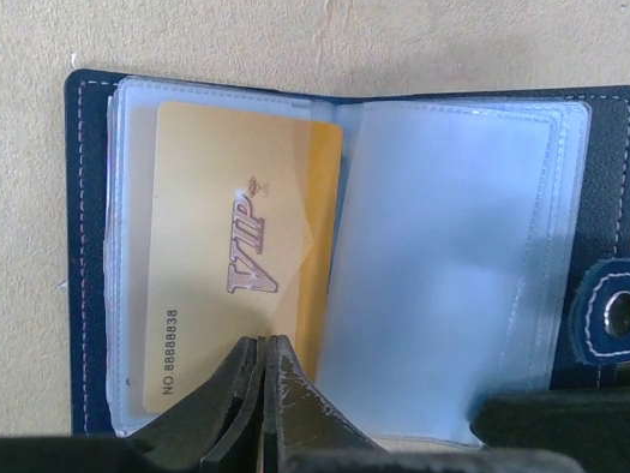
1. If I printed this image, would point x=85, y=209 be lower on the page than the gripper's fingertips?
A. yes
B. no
B. no
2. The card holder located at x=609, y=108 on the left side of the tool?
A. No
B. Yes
A. No
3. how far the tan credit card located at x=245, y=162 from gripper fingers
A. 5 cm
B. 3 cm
A. 5 cm
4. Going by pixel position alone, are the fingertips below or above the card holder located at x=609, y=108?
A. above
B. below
B. below
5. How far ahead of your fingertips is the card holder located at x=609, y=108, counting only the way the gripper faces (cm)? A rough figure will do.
3 cm
